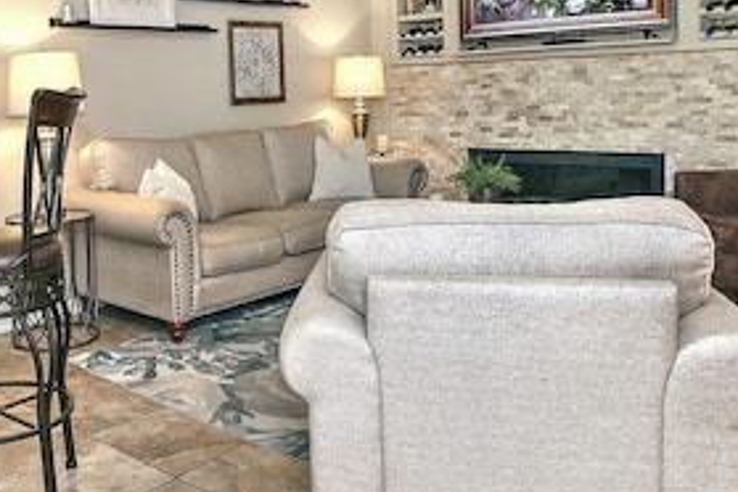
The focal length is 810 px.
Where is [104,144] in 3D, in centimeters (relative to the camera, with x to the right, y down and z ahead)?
(-140, -53, 413)

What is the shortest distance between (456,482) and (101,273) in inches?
106

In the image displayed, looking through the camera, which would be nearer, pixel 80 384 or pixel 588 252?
pixel 588 252

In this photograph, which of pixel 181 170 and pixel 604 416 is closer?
pixel 604 416

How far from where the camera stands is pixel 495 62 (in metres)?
5.82

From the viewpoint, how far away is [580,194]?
5671 mm

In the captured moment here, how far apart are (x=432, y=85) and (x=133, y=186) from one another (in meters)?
2.76

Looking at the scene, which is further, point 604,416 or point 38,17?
point 38,17

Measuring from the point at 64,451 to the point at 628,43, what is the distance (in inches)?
166

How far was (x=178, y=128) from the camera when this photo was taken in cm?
485

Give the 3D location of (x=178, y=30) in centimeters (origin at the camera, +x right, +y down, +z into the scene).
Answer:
(-114, -129, 466)

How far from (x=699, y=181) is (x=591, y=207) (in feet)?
10.0

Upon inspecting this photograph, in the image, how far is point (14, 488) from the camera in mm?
2418

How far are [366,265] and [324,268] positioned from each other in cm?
23

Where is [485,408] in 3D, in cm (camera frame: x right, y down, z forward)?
(23, 33, 183)

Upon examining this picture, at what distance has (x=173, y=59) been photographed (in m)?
4.74

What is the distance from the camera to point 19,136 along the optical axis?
3.98 m

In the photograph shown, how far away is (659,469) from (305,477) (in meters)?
1.07

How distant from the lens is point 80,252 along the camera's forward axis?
4166 millimetres

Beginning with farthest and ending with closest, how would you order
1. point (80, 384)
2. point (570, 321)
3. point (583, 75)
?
point (583, 75) → point (80, 384) → point (570, 321)

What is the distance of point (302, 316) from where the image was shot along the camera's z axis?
1.89 meters

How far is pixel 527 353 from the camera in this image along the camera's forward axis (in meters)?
1.79

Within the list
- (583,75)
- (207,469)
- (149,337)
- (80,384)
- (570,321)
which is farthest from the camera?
(583,75)
